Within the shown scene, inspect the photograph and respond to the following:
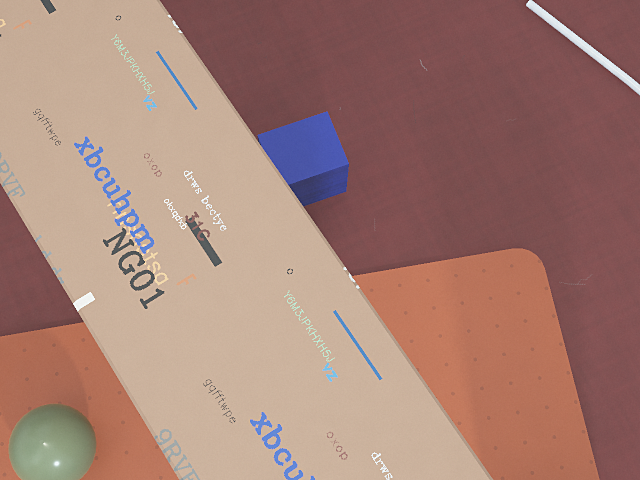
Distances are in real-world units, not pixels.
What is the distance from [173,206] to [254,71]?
12.84 inches

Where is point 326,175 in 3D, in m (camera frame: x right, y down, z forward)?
(0.003, -0.032, 0.488)

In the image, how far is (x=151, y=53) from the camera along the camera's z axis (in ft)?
0.788

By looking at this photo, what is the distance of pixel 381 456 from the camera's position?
211mm

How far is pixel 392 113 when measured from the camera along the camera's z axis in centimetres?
53.6

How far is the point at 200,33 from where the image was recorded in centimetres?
55.0

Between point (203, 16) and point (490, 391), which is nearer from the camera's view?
point (490, 391)

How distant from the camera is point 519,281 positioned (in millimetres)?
505

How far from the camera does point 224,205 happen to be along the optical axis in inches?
8.99

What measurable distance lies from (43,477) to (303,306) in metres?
0.267

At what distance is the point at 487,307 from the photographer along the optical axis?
501 mm

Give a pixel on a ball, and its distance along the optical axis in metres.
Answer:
(52, 444), 0.440 metres

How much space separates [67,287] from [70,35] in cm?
6.4

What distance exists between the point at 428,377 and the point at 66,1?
0.987 ft

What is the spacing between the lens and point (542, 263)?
1.668 feet

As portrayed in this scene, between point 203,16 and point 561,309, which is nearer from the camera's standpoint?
point 561,309

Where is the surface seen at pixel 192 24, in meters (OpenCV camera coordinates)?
(-0.072, -0.121, 0.551)
